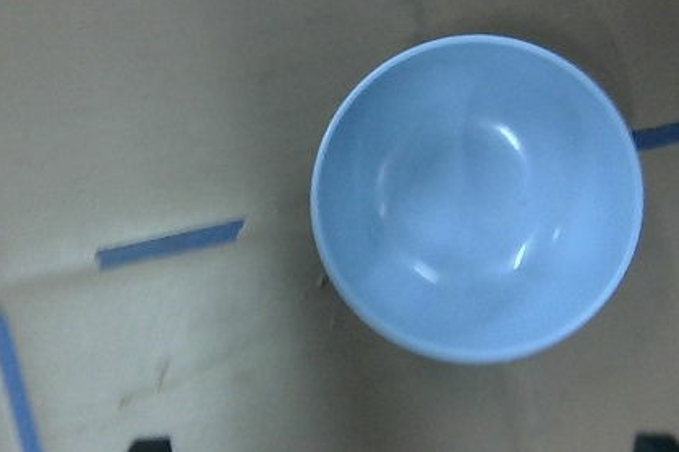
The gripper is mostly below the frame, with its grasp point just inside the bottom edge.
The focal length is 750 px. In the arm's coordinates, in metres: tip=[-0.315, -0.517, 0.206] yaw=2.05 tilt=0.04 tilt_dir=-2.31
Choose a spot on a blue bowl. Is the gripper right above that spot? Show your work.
Blue bowl: pixel (477, 198)
Where the gripper would land: (383, 281)
Offset right in the image ≈ 0.045 m
Offset up in the image ≈ 0.033 m
Image right, in the arm's axes = (cos(yaw), sin(yaw)) = (cos(2.05), sin(2.05)) = (-0.461, 0.887)
Image up, in the arm's axes = (-sin(yaw), cos(yaw)) = (-0.887, -0.461)
Move = offset right × image right + offset up × image up = 0.045 × (-0.461, 0.887) + 0.033 × (-0.887, -0.461) = (-0.050, 0.025) m
Target = tip + move = (-0.315, -0.517) + (-0.050, 0.025) = (-0.365, -0.492) m
Distance to move = √((-0.050)² + 0.025²) = 0.056 m
Lined up (within 0.02 m)? 0.056 ≥ 0.02, so no
